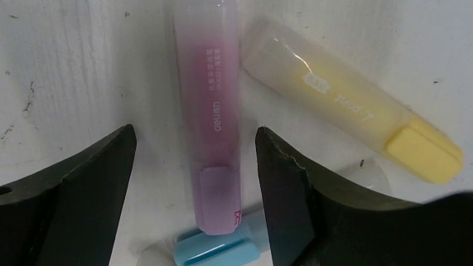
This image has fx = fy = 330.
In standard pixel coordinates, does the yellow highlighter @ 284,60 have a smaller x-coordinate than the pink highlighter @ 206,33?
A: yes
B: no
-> B
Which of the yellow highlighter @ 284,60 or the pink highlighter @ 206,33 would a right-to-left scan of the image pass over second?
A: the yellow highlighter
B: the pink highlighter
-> B
